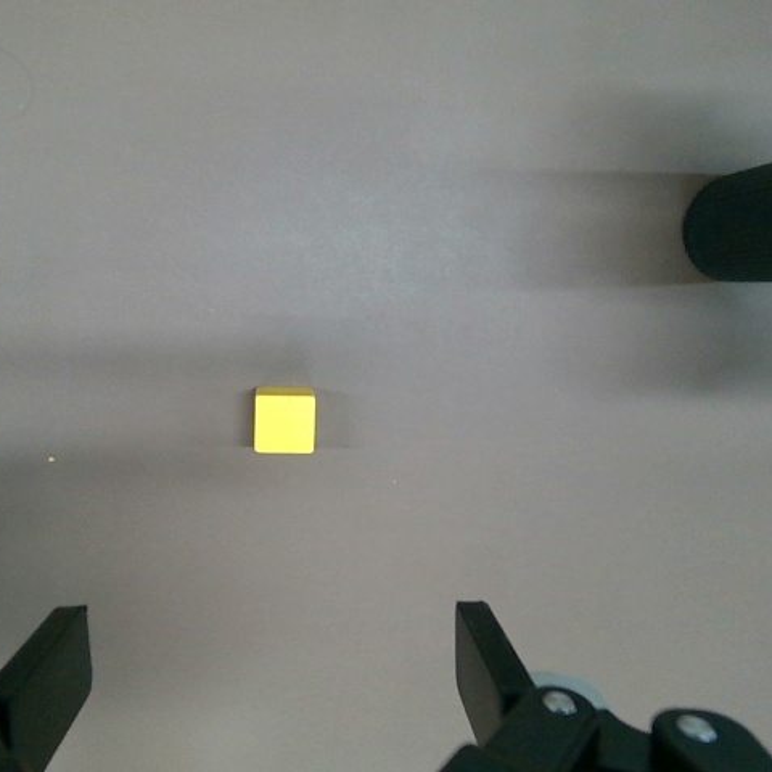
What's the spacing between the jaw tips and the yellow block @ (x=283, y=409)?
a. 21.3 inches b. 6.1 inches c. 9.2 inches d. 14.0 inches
d
